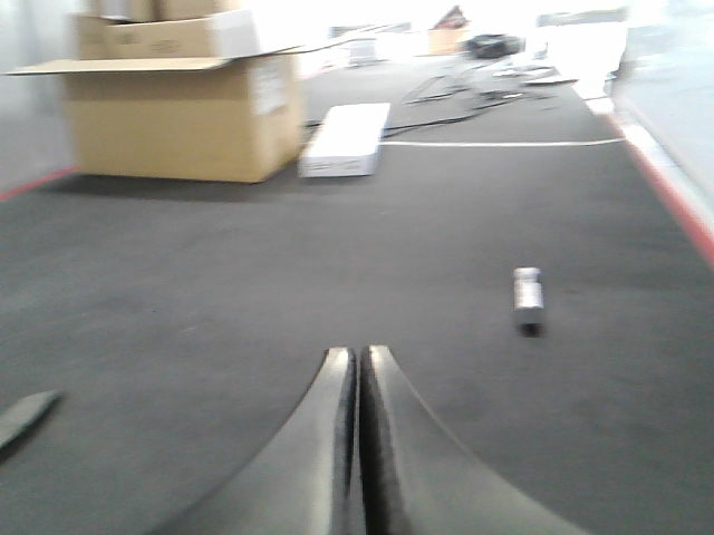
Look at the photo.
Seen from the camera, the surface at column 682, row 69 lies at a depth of 107.7 cm.
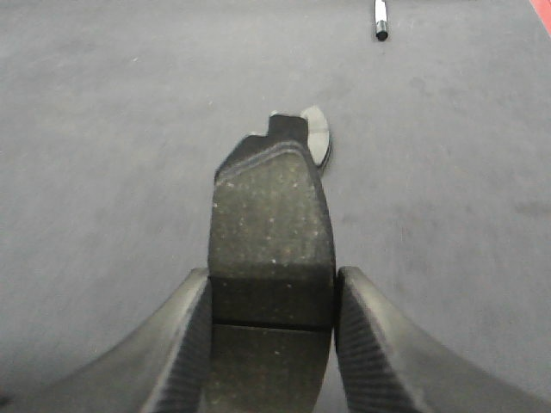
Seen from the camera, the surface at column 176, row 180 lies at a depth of 48.4 cm.
